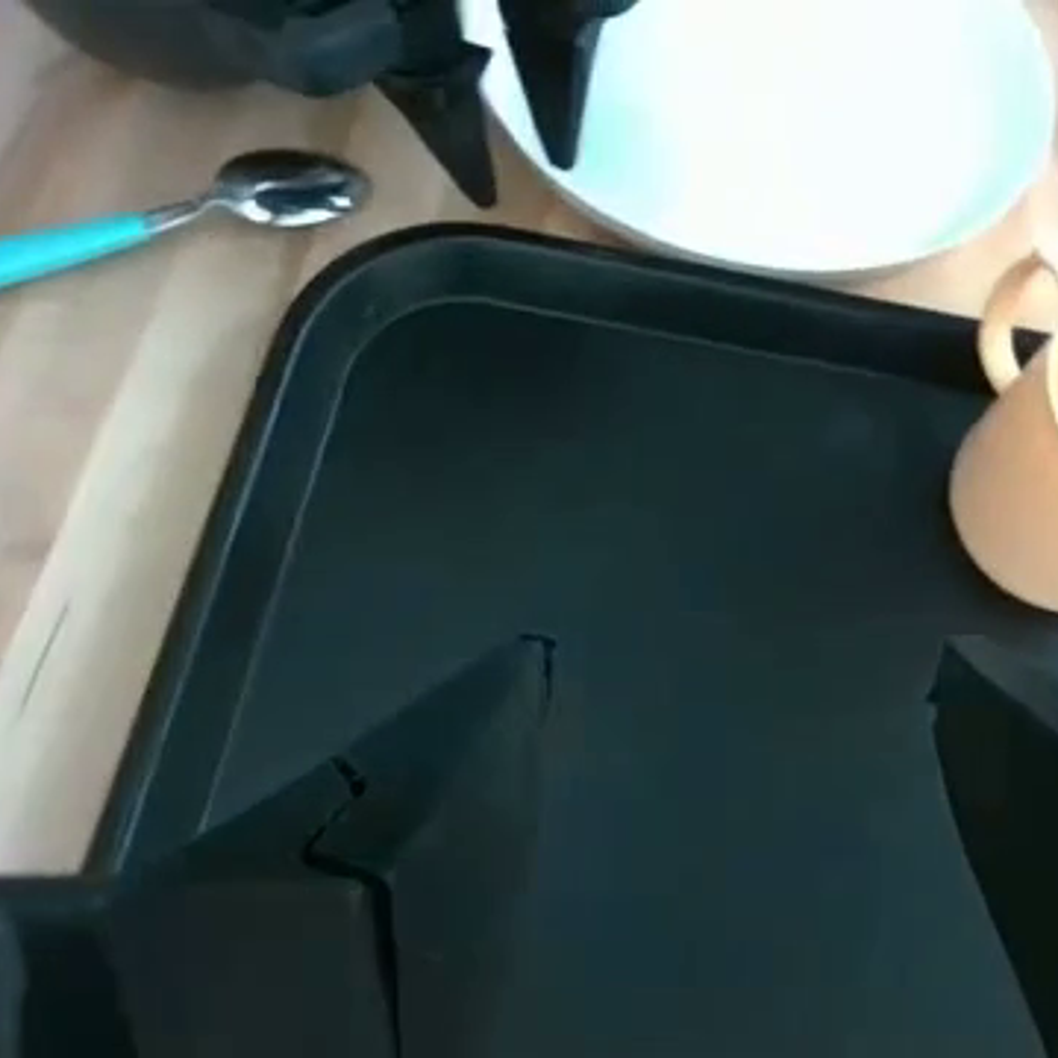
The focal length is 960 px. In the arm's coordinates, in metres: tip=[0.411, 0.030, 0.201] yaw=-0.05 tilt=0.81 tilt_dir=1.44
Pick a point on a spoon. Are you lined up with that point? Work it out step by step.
Spoon: pixel (48, 242)
Going straight down, the gripper lands at: (648, 876)
Offset right in the image ≈ -0.224 m
Offset up in the image ≈ 0.209 m
Image right, in the arm's axes = (cos(yaw), sin(yaw)) = (cos(-0.05), sin(-0.05)) = (0.999, -0.050)
Image up, in the arm's axes = (-sin(yaw), cos(yaw)) = (0.050, 0.999)
Move = offset right × image right + offset up × image up = -0.224 × (0.999, -0.050) + 0.209 × (0.050, 0.999) = (-0.213, 0.220) m
Goal = tip + move = (0.411, 0.030) + (-0.213, 0.220) = (0.198, 0.250) m
Length of the move = √((-0.213)² + 0.220²) = 0.306 m
Lined up (within 0.02 m)? 0.306 ≥ 0.02, so no
